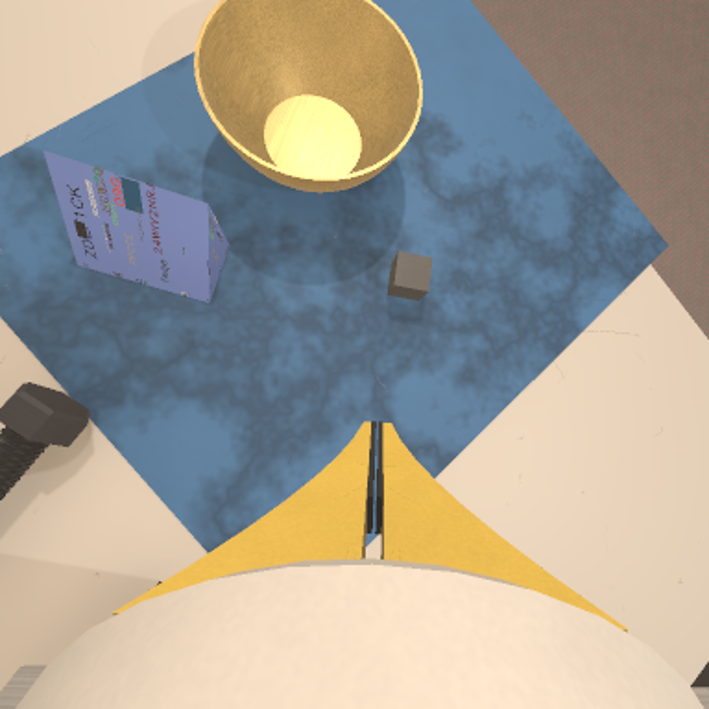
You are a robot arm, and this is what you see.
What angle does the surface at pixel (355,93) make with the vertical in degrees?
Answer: about 38°
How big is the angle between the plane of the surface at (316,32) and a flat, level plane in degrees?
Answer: about 63°
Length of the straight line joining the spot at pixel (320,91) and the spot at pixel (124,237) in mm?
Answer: about 151 mm
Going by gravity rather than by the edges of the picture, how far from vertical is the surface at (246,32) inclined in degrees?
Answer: about 22°
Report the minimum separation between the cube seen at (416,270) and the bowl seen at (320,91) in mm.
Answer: about 42 mm
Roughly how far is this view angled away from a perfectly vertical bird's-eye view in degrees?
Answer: about 9°
